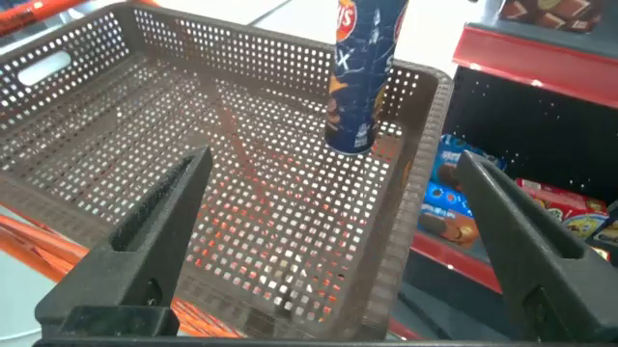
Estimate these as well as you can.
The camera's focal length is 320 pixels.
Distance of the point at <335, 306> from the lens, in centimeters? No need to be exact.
28
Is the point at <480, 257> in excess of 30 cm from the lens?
Yes.
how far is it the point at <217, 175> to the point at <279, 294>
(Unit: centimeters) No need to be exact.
16
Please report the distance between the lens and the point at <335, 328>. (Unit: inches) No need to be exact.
10
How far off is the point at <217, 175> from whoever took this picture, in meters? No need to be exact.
0.37
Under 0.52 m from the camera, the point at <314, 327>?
Yes.
